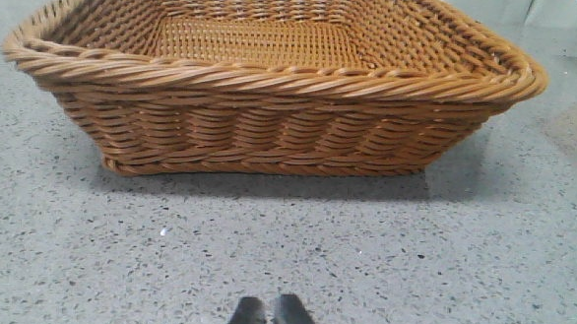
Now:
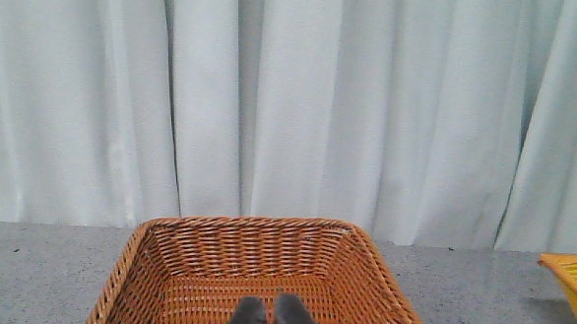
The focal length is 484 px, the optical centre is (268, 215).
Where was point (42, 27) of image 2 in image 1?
out of view
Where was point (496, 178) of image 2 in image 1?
out of view
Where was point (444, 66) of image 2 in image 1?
out of view
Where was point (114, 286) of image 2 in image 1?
out of view
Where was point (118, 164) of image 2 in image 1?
out of view
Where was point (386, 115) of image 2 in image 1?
out of view
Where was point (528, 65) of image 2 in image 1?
out of view
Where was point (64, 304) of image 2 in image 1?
hidden
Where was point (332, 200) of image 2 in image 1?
out of view
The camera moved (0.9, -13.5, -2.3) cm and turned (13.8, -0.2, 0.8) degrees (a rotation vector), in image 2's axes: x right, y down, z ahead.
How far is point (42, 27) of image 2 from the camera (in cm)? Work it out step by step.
In image 1: out of view, so can't triangulate
Estimated depth ≈ 56.4 cm
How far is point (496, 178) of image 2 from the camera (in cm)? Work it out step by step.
In image 1: out of view, so can't triangulate
Estimated depth ≈ 61.6 cm
